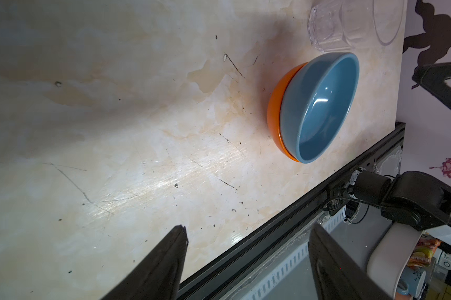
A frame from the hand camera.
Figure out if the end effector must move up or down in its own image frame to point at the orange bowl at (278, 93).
up

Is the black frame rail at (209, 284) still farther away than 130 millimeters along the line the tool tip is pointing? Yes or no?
no

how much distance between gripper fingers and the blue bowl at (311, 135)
181 millimeters

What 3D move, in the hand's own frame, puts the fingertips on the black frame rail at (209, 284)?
48 millimeters left; 187 millimeters down; 67 millimeters forward

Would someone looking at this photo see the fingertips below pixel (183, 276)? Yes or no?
no

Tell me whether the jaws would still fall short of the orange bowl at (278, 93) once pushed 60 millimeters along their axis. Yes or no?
yes

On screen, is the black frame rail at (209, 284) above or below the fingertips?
below

